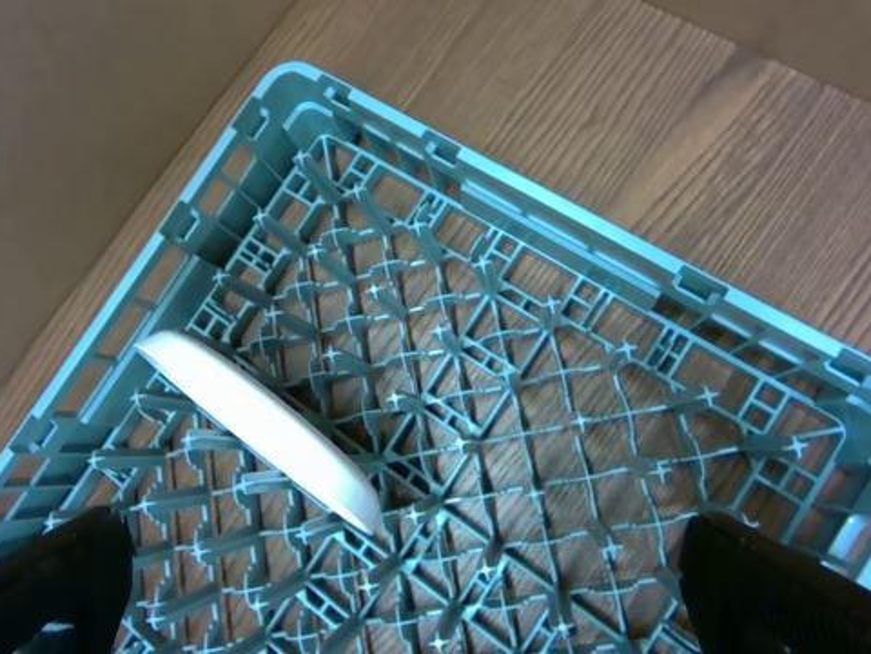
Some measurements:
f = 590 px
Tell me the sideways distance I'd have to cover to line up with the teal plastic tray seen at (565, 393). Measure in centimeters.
The off-center distance of the teal plastic tray seen at (565, 393) from the gripper centerline is 11.7 cm right.
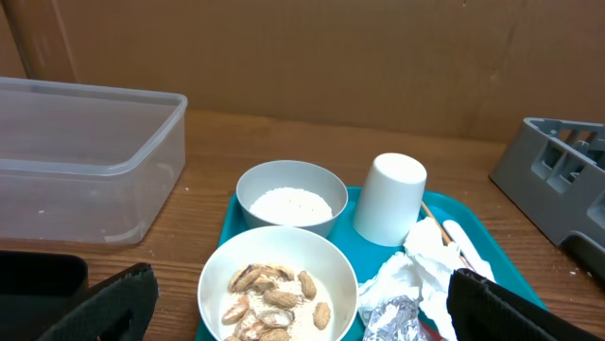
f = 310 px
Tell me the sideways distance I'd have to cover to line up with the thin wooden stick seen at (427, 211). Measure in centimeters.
The off-center distance of the thin wooden stick seen at (427, 211) from the gripper centerline is 15.1 cm right.
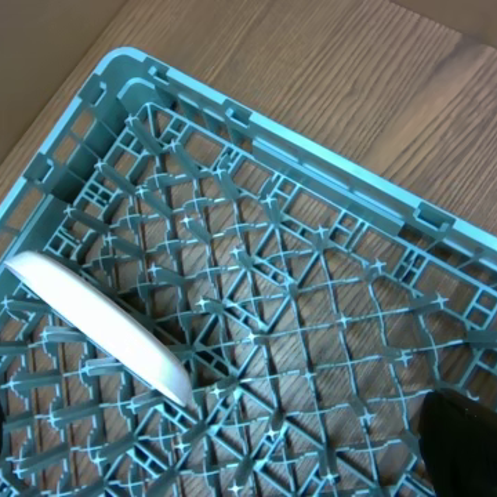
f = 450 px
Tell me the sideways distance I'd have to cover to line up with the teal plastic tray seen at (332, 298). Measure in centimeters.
The off-center distance of the teal plastic tray seen at (332, 298) from the gripper centerline is 11.7 cm right.
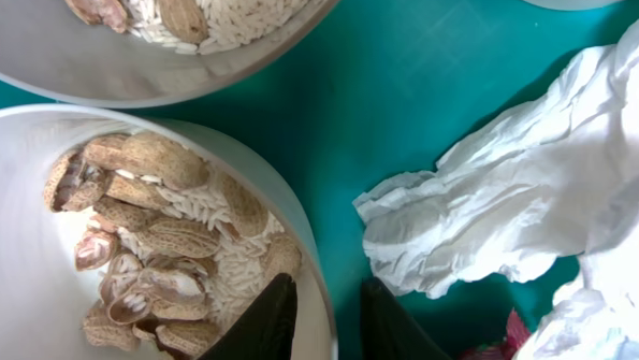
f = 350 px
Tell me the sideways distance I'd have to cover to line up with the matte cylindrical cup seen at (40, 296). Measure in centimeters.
The off-center distance of the matte cylindrical cup seen at (40, 296) from the gripper centerline is 10.1 cm left.
